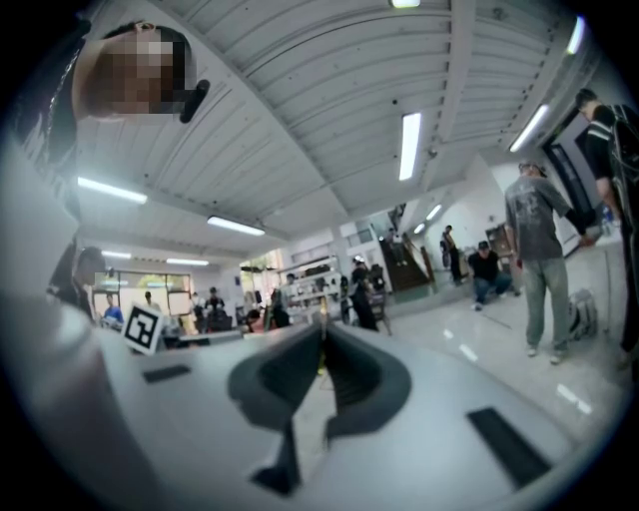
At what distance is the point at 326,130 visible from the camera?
152.3 cm

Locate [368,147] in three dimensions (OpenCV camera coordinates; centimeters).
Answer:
(68.0, -155.0, 188.7)

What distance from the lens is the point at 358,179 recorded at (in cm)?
262.9

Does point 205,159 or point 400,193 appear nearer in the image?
point 205,159

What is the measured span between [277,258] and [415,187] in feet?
16.14

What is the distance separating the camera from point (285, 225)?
3849 millimetres

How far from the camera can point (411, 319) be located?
2.77m

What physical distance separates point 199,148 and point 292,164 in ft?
4.02

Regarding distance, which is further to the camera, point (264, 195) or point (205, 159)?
point (264, 195)

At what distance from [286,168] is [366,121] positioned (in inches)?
50.01

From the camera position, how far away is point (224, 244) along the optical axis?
3.90m

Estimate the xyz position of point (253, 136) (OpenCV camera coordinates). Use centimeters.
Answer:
(-79.3, -132.7, 136.3)

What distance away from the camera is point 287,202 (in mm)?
2865

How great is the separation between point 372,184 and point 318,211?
1.41 m

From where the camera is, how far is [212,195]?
2014mm

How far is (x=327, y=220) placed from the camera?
13.234 ft

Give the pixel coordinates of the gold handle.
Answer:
[322, 343]
